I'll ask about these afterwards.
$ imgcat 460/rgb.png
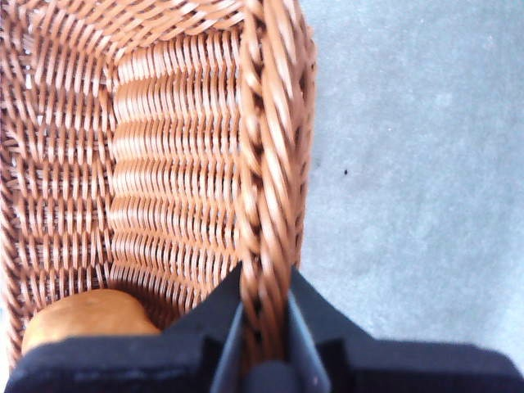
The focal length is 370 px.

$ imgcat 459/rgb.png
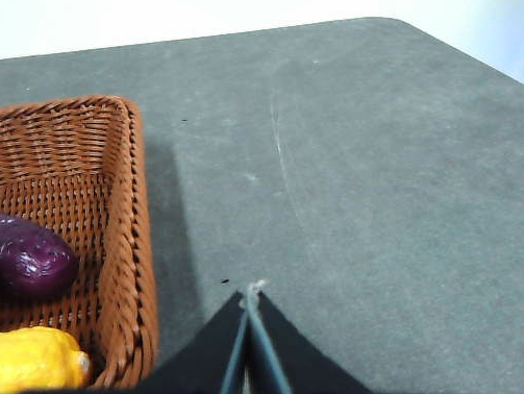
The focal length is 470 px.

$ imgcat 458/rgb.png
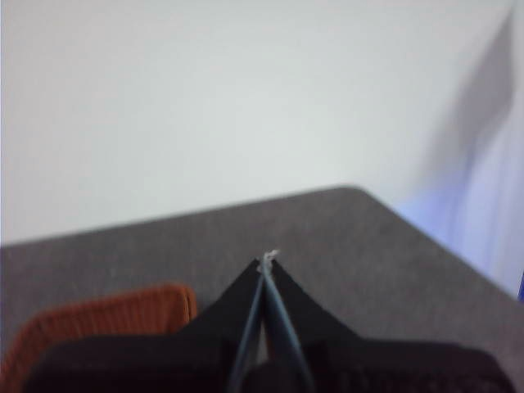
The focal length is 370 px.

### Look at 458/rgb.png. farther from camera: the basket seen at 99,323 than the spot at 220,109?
No

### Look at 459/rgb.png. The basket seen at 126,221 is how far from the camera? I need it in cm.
24.5 centimeters

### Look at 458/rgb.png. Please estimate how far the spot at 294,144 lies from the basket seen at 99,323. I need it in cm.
49.9 centimeters

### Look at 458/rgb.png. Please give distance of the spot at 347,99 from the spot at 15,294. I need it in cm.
69.0 centimeters

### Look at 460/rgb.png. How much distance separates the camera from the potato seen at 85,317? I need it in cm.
19.1 centimeters

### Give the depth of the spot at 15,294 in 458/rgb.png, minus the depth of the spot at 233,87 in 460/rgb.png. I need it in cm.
40.0 centimeters

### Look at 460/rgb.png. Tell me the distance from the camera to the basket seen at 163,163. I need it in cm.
20.4 centimeters

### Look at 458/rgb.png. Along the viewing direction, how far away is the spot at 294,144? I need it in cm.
78.4 centimeters

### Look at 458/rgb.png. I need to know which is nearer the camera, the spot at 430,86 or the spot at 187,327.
The spot at 187,327

